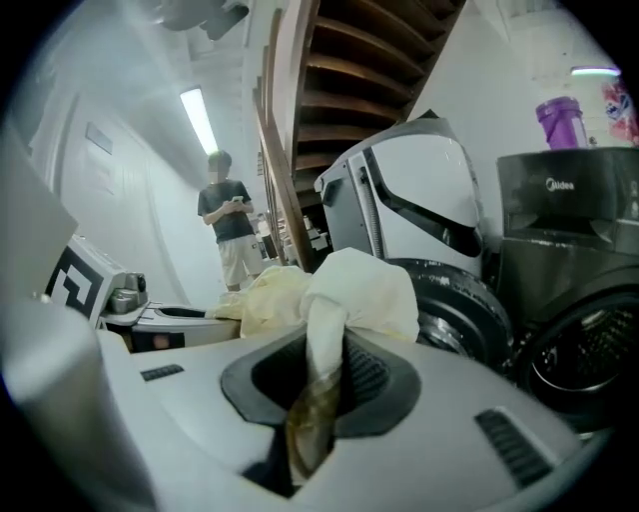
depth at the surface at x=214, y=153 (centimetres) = 101.1
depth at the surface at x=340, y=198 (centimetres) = 63.1
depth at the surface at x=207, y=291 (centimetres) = 180.5
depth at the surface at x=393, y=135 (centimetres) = 37.8
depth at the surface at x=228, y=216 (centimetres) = 117.4
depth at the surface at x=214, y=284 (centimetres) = 209.8
